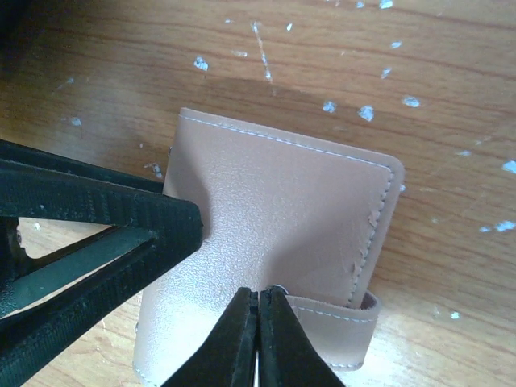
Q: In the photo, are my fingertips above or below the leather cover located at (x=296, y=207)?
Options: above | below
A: below
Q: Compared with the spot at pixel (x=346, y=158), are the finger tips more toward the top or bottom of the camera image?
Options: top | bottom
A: bottom
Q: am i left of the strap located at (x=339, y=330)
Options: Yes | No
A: Yes
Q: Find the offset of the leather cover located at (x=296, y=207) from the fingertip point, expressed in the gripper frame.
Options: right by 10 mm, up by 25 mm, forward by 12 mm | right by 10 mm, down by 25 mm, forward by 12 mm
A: right by 10 mm, up by 25 mm, forward by 12 mm
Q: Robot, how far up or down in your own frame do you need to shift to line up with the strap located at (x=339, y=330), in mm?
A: Down by 8 mm.
